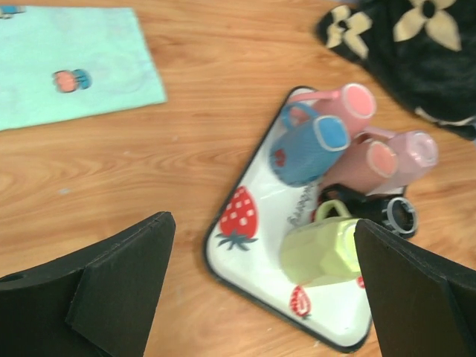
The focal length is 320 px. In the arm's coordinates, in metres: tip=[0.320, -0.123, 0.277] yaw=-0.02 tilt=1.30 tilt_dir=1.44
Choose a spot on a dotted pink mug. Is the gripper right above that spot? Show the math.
Dotted pink mug: at (348, 102)
Where the gripper would land: (176, 279)
Offset right in the picture ≈ 0.186 m
Offset up in the picture ≈ 0.237 m
Picture right, in the arm's axes = (cos(yaw), sin(yaw)) = (cos(-0.02), sin(-0.02)) = (1.000, -0.020)
Picture up, in the arm's axes = (-sin(yaw), cos(yaw)) = (0.020, 1.000)
Move = offset right × picture right + offset up × picture up = 0.186 × (1.000, -0.020) + 0.237 × (0.020, 1.000) = (0.191, 0.233) m
Target = tip + move = (0.320, -0.123) + (0.191, 0.233) = (0.511, 0.110) m
Distance to move = √(0.191² + 0.233²) = 0.301 m
Lined up (within 0.02 m)? 0.301 ≥ 0.02, so no
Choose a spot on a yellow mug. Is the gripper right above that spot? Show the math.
Yellow mug: at (317, 253)
Where the gripper would land: (176, 279)
Offset right in the picture ≈ 0.143 m
Offset up in the picture ≈ 0.031 m
Picture right, in the arm's axes = (cos(yaw), sin(yaw)) = (cos(-0.02), sin(-0.02)) = (1.000, -0.020)
Picture up, in the arm's axes = (-sin(yaw), cos(yaw)) = (0.020, 1.000)
Move = offset right × picture right + offset up × picture up = 0.143 × (1.000, -0.020) + 0.031 × (0.020, 1.000) = (0.144, 0.028) m
Target = tip + move = (0.320, -0.123) + (0.144, 0.028) = (0.464, -0.095) m
Distance to move = √(0.144² + 0.028²) = 0.147 m
Lined up (within 0.02 m)? 0.147 ≥ 0.02, so no
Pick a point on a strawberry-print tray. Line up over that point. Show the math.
Strawberry-print tray: at (267, 207)
Where the gripper would land: (176, 279)
Offset right in the picture ≈ 0.113 m
Offset up in the picture ≈ 0.105 m
Picture right, in the arm's axes = (cos(yaw), sin(yaw)) = (cos(-0.02), sin(-0.02)) = (1.000, -0.020)
Picture up, in the arm's axes = (-sin(yaw), cos(yaw)) = (0.020, 1.000)
Move = offset right × picture right + offset up × picture up = 0.113 × (1.000, -0.020) + 0.105 × (0.020, 1.000) = (0.115, 0.103) m
Target = tip + move = (0.320, -0.123) + (0.115, 0.103) = (0.435, -0.020) m
Distance to move = √(0.115² + 0.103²) = 0.154 m
Lined up to begin with (within 0.02 m)? 0.154 ≥ 0.02, so no
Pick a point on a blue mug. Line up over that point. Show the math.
Blue mug: at (313, 143)
Where the gripper would land: (176, 279)
Offset right in the picture ≈ 0.133 m
Offset up in the picture ≈ 0.164 m
Picture right, in the arm's axes = (cos(yaw), sin(yaw)) = (cos(-0.02), sin(-0.02)) = (1.000, -0.020)
Picture up, in the arm's axes = (-sin(yaw), cos(yaw)) = (0.020, 1.000)
Move = offset right × picture right + offset up × picture up = 0.133 × (1.000, -0.020) + 0.164 × (0.020, 1.000) = (0.136, 0.161) m
Target = tip + move = (0.320, -0.123) + (0.136, 0.161) = (0.456, 0.038) m
Distance to move = √(0.136² + 0.161²) = 0.211 m
Lined up to begin with (within 0.02 m)? 0.211 ≥ 0.02, so no
